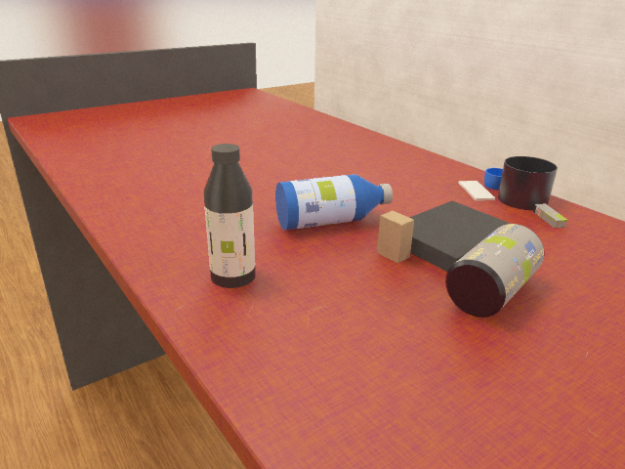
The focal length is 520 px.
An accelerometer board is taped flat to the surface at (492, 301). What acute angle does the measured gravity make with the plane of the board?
0°
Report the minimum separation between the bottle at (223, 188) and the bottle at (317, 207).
0.089 metres
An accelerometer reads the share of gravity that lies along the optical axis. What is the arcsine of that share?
27°
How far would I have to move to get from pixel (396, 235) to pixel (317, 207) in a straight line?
0.121 metres
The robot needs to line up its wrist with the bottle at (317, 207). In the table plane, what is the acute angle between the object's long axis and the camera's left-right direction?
18°
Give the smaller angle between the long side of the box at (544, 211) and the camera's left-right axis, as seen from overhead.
80°
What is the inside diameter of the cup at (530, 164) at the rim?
0.076 metres
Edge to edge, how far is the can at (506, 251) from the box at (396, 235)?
0.079 metres
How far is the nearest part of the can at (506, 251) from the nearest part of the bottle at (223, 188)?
0.218 metres
